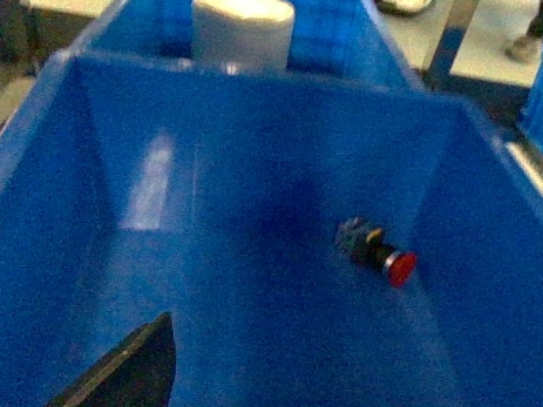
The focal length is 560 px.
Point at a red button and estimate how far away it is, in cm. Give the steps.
Pixel: (380, 253)
Endpoints: (338, 227), (412, 272)
Size in pixels = √((412 − 338)² + (272 − 227)²) = 87 px
Real size ≈ 8.5 cm
Distance from the camera = focal length × real size / size in pixels = 560 × 8.5 / 87 = 54.7 cm
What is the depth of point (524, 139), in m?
0.985
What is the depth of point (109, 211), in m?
0.505
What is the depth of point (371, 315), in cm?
50.5
